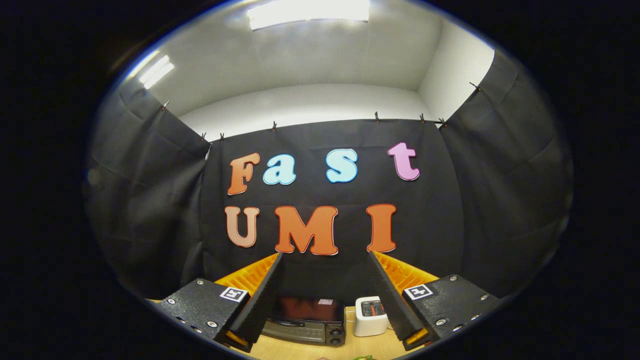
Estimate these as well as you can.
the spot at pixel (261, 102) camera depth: 1.90 metres
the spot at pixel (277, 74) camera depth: 1.71 metres
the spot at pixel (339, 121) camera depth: 1.06 metres
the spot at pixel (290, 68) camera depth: 1.64 metres
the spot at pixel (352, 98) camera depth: 1.84 metres
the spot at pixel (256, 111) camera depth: 1.85 metres
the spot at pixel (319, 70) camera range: 1.71 metres
